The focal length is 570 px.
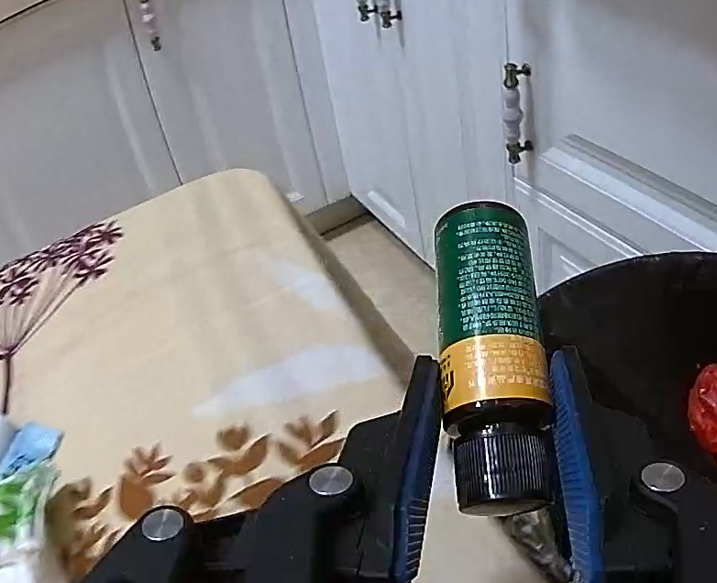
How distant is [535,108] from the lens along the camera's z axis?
0.555m

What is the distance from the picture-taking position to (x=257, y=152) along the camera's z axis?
1129 millimetres

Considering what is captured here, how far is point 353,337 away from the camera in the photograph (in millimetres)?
221

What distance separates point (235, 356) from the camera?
0.750ft

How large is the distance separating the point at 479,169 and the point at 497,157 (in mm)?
52

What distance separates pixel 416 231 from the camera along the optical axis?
40.56 inches

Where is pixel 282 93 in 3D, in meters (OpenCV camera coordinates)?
(-0.164, -0.389, 1.076)

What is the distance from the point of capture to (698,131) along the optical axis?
37.9 centimetres

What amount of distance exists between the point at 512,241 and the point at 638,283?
236mm

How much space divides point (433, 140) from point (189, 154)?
522mm

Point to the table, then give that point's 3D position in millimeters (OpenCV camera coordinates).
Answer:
[194, 279], at (-82, -5, 273)

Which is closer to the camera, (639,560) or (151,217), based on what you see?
(639,560)

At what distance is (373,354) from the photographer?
0.214 metres

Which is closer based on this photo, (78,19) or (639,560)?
(639,560)

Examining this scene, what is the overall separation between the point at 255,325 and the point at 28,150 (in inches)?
35.89

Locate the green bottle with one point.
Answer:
[490,315]

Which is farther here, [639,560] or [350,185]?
[350,185]

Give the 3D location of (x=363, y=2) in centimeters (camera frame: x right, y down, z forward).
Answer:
(-0.9, -41.8, 74.9)

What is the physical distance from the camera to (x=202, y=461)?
0.194 meters
